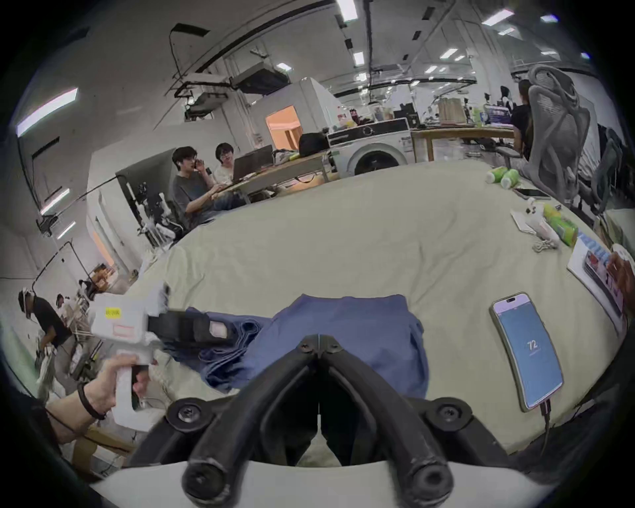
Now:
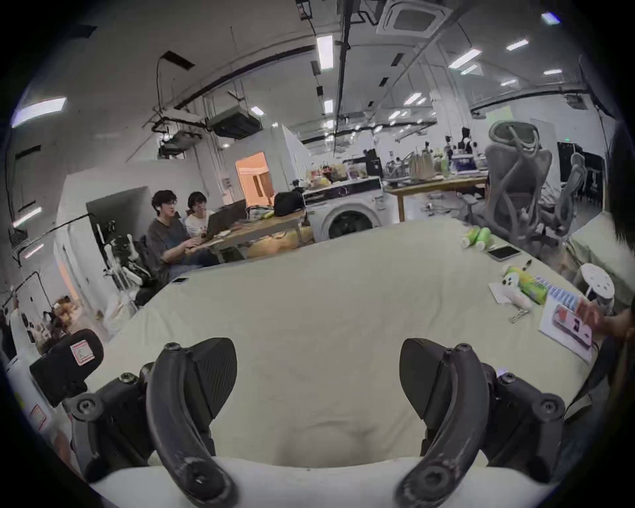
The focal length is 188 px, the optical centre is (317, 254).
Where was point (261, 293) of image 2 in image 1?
[276, 218]
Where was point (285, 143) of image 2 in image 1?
[315, 96]
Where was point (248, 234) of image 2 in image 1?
[272, 174]
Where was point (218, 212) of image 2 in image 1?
[243, 157]
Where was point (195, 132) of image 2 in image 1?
[220, 92]
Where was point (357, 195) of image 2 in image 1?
[383, 136]
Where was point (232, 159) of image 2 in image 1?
[262, 115]
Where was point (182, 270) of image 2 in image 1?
[209, 215]
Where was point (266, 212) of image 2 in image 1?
[292, 154]
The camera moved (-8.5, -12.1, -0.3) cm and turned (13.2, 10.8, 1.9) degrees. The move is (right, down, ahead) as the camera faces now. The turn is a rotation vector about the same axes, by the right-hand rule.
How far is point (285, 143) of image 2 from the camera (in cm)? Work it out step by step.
In image 1: (315, 96)
Lens distortion: too large to triangulate
Estimated depth: about 544.4 cm
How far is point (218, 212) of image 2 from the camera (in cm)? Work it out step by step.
In image 1: (243, 157)
Lens distortion: too large to triangulate
Estimated depth: about 134.5 cm
